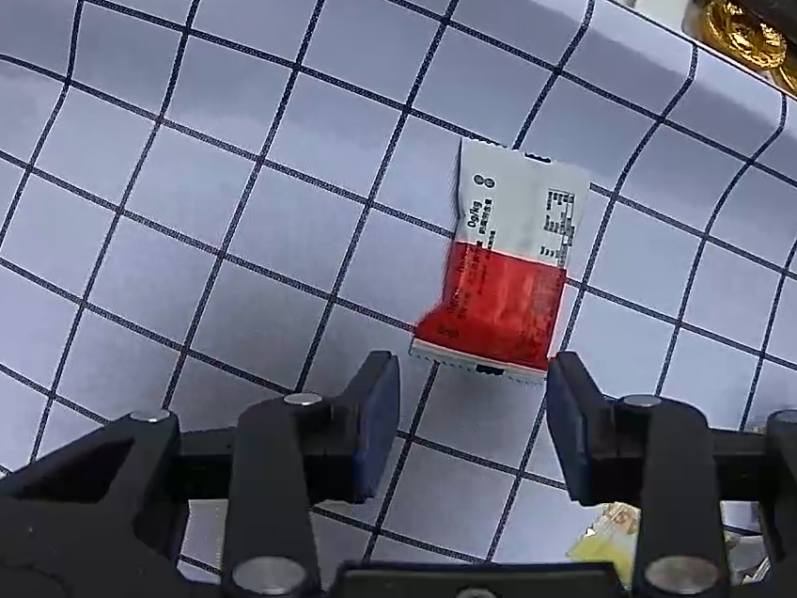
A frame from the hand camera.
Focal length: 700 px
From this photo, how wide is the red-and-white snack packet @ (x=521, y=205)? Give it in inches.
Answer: 1.6
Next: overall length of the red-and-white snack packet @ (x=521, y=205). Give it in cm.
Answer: 7.5
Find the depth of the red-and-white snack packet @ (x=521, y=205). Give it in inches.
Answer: 9.3
